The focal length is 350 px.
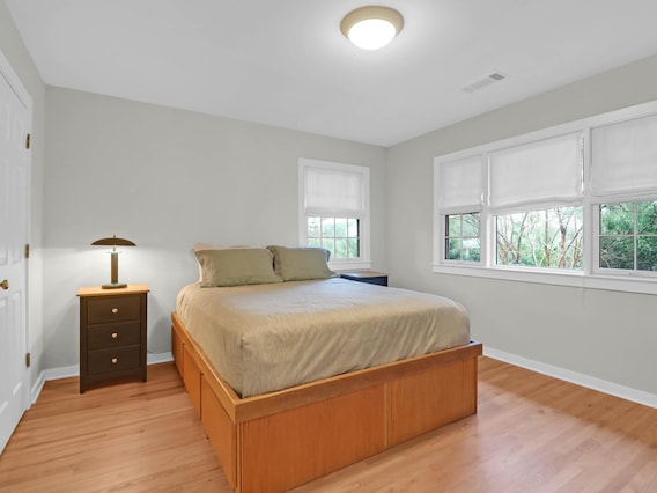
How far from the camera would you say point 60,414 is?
2458 mm

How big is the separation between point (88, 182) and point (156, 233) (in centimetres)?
70

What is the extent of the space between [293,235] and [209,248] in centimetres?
104

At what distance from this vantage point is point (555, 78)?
282 centimetres

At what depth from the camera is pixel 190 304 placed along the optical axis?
2728 millimetres

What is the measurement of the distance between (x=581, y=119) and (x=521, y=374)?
2.22 meters

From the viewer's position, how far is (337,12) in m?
2.05

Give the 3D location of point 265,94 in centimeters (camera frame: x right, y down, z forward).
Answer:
(-56, -138, 323)

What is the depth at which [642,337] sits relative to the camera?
8.22 feet

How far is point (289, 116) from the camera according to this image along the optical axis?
12.4 ft

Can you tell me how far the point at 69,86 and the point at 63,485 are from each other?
3028 mm

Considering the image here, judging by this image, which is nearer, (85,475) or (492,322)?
(85,475)

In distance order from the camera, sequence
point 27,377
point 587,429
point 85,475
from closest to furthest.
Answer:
point 85,475
point 587,429
point 27,377

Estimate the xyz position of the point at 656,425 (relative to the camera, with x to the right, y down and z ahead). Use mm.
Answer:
(2100, 1143, 2182)

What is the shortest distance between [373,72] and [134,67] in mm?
1838

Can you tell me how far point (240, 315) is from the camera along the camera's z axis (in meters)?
1.90

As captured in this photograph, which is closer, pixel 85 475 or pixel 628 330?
pixel 85 475

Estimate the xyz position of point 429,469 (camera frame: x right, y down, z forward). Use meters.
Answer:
(0.52, 1.14, 1.80)

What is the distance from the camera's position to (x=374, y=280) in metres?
4.21

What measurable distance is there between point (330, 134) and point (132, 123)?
214cm

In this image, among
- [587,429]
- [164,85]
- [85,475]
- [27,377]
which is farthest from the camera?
[164,85]

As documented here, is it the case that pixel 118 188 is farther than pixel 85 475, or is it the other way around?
pixel 118 188

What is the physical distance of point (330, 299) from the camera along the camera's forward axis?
7.60ft
